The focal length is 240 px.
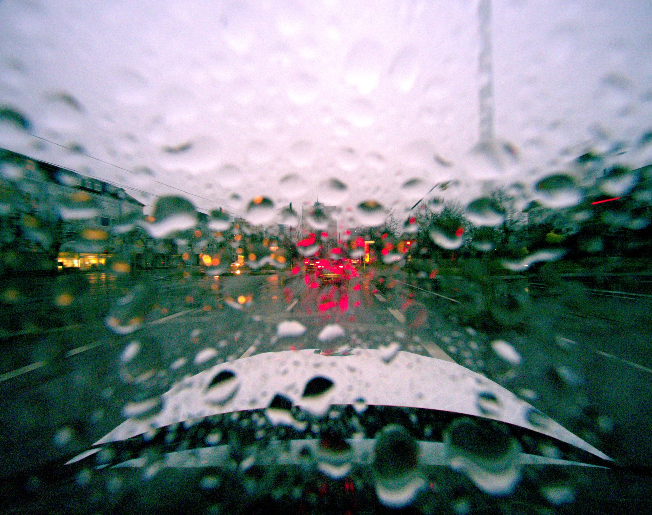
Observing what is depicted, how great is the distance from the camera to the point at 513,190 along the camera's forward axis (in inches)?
993

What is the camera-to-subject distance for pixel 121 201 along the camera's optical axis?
161 feet

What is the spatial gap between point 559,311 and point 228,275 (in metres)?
21.8

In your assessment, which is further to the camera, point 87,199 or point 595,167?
point 87,199

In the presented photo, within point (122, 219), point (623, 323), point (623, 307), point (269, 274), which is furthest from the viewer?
point (122, 219)

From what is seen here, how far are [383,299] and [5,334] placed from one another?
959 centimetres

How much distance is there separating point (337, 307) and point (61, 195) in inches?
2029

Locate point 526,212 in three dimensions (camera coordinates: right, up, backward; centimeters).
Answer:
(1993, 434, -2483)

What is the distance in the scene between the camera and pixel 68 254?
4063 cm

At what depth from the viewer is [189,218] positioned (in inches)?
2879

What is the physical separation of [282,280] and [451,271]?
17593 millimetres

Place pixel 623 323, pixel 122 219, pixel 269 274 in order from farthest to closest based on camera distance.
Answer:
pixel 122 219
pixel 269 274
pixel 623 323

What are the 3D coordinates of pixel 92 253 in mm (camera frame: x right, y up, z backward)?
(-42230, 507, -43375)

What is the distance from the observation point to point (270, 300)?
354 inches

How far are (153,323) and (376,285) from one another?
22.1 metres

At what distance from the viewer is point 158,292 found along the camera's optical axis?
2259cm

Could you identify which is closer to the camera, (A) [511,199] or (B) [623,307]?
(B) [623,307]

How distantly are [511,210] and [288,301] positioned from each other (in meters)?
26.8

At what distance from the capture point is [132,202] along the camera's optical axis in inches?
2035

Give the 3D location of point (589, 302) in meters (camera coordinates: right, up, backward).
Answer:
(6.15, -1.09, -5.80)

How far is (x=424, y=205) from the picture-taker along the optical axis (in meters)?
43.2

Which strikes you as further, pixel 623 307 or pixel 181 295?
pixel 181 295

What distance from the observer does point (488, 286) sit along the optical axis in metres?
5.83
